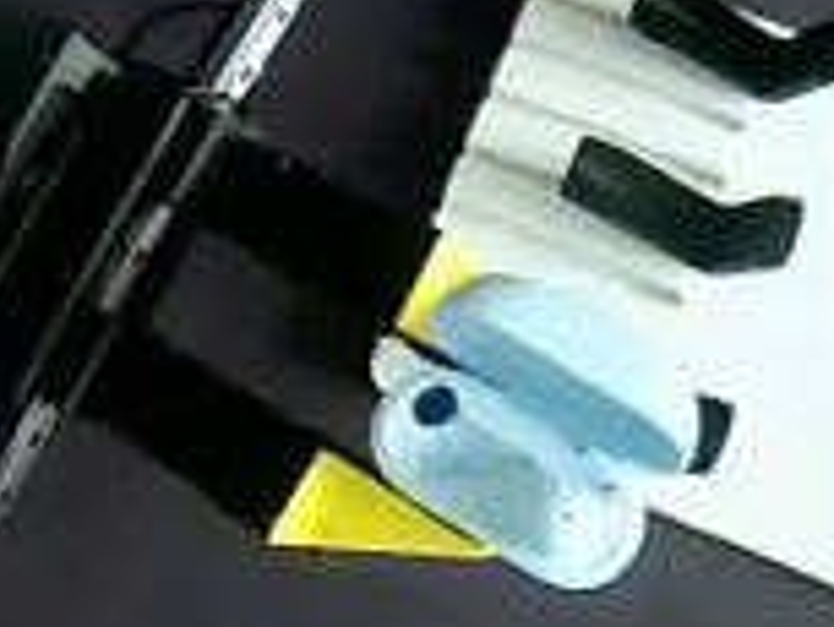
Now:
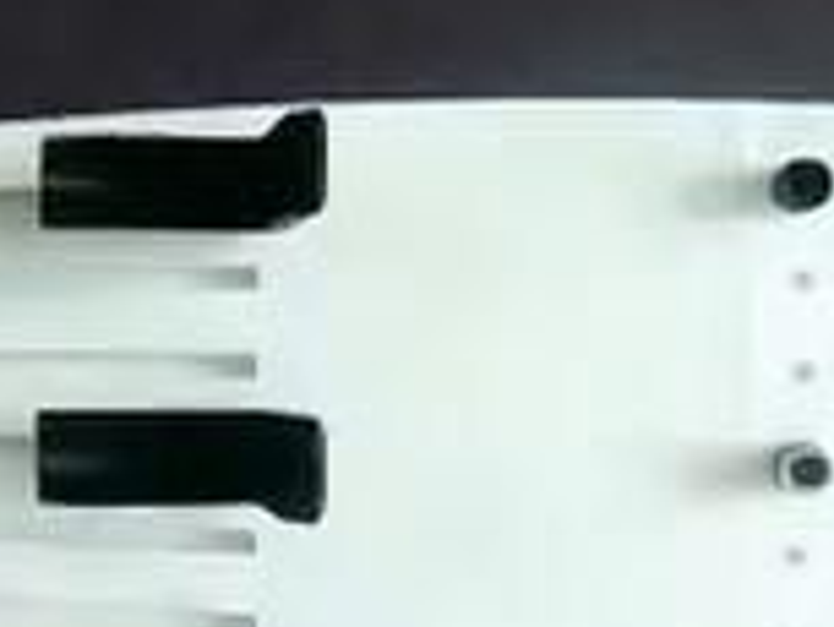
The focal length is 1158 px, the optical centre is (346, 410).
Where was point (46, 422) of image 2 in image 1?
[588, 144]
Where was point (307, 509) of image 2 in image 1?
[775, 257]
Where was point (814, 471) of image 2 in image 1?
out of view
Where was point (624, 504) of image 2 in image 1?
out of view
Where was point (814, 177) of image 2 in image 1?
out of view
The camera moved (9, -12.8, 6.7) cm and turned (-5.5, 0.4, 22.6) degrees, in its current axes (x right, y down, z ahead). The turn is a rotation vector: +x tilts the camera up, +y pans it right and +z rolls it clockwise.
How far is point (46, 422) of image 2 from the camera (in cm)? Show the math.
Match in image 1: (588, 144)
Lens distortion: too large to triangulate
Depth ~ 24.2 cm
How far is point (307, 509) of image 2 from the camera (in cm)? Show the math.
Match in image 1: (775, 257)
Lens distortion: too large to triangulate
Depth ~ 22.0 cm
